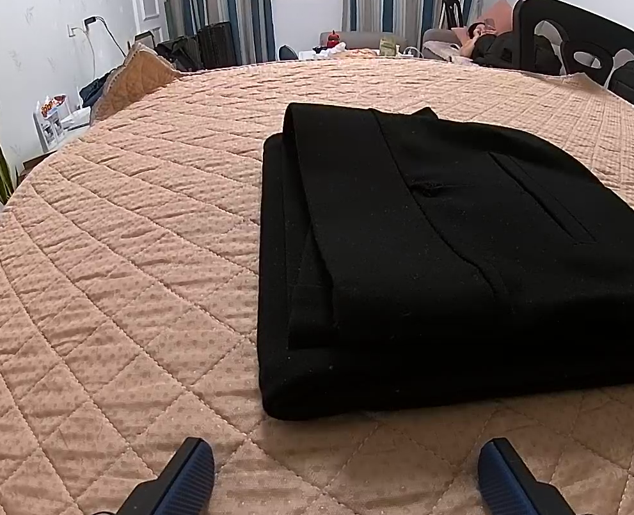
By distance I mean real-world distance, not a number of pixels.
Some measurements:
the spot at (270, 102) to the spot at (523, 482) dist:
398 millimetres
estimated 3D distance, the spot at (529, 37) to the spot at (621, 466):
754 millimetres
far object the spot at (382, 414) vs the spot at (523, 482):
The spot at (382, 414)
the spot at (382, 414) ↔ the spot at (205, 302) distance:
88 millimetres
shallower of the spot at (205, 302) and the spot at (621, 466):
The spot at (621, 466)
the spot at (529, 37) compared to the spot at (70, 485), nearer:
The spot at (70, 485)
